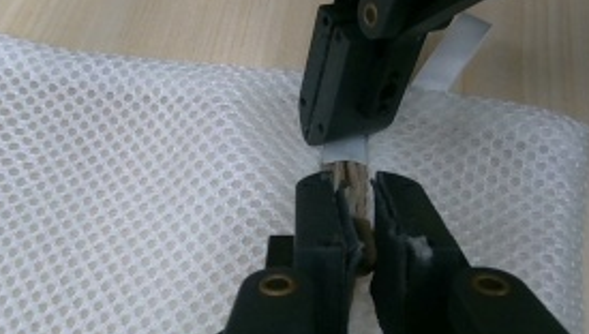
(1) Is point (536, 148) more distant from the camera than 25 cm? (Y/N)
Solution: N
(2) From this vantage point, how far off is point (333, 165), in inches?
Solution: 5.5
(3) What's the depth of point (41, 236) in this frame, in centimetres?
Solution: 13.9
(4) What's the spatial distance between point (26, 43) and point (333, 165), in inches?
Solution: 4.4
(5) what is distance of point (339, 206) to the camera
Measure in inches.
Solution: 3.4
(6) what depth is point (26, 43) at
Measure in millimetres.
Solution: 162
